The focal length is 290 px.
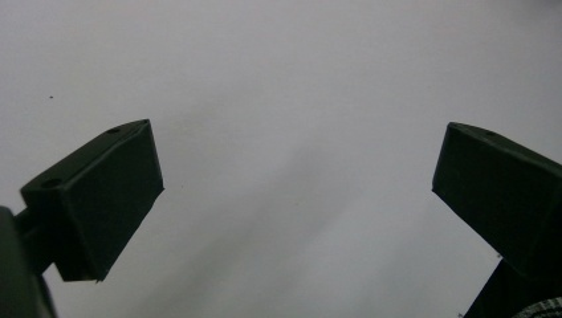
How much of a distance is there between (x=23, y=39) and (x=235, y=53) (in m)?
0.143

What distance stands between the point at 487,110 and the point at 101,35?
29.6cm

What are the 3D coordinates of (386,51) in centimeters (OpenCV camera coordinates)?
(8.8, -9.0, 23.9)

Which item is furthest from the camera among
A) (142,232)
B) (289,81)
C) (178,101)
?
(289,81)

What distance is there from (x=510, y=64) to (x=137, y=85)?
1.011 ft

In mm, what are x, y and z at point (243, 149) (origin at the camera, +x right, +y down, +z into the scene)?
(-23, -6, 178)

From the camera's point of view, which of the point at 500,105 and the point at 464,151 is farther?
the point at 500,105

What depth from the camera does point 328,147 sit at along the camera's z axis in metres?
0.187

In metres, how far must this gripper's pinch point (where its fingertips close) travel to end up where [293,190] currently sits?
0.066

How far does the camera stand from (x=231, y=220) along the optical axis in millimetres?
156

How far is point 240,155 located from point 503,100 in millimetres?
216

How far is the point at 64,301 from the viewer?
12.9 cm

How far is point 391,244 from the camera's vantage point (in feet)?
0.533

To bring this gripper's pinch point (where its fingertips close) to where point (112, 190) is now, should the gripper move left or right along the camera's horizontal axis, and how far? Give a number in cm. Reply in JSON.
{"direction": "left", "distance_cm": 4.5}

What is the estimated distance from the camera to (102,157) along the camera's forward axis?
6.7 centimetres

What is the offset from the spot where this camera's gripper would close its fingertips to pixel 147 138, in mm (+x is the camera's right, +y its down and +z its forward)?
(-44, -2, -23)

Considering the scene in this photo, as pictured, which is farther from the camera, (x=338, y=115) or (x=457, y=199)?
(x=338, y=115)

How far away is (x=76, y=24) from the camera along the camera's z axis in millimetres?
207

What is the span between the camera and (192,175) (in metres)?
0.165

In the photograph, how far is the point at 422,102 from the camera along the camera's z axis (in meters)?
0.217

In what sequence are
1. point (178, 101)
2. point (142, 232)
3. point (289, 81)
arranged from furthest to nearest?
1. point (289, 81)
2. point (178, 101)
3. point (142, 232)

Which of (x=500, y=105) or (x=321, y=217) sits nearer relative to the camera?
(x=321, y=217)

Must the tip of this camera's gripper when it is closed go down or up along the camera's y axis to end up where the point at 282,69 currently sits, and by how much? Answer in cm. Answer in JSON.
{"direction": "up", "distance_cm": 6.2}

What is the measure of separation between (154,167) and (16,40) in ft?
0.636

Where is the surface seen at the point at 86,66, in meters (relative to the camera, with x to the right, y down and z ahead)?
(-0.130, -0.062, 0.191)

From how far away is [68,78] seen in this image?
0.606 ft

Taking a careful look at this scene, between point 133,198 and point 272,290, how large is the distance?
0.093 meters
